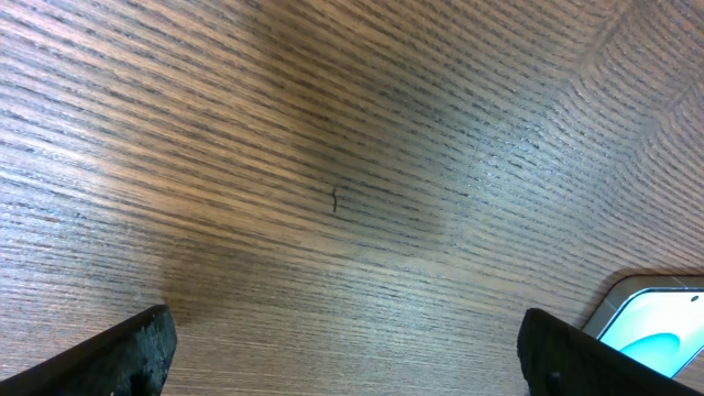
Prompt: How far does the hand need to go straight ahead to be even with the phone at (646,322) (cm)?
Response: The fingertips would come level with the phone at (646,322) after a forward move of 3.7 cm.

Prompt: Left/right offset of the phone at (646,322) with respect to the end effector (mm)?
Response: To line the gripper up with the phone at (646,322), it needs to move 121 mm right.

